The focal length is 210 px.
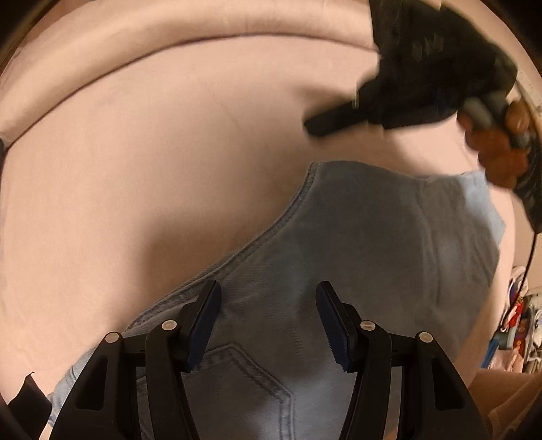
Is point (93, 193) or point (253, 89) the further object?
point (253, 89)

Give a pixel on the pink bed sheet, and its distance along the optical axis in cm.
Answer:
(152,152), 13.4 cm

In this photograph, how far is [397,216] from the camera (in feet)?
0.540

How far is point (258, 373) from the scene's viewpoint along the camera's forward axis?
0.106 m

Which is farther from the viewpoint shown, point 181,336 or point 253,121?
point 253,121

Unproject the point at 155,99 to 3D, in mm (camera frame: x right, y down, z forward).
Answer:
(-111, -125, 148)

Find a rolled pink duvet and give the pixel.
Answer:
(203, 24)

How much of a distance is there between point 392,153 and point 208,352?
0.247m

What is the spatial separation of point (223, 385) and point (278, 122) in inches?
7.94

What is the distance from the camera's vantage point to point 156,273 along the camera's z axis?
114mm

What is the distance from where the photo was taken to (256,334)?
0.114 metres

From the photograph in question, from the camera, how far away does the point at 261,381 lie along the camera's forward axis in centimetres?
10.4

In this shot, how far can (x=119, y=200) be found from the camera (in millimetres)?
120

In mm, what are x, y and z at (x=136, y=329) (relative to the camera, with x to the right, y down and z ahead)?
(-76, 57, 90)

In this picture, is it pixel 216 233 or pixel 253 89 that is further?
pixel 253 89

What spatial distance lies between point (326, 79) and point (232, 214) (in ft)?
0.698

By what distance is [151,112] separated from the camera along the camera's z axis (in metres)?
0.143

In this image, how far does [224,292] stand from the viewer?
0.384 ft

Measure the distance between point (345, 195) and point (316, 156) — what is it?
0.132 feet
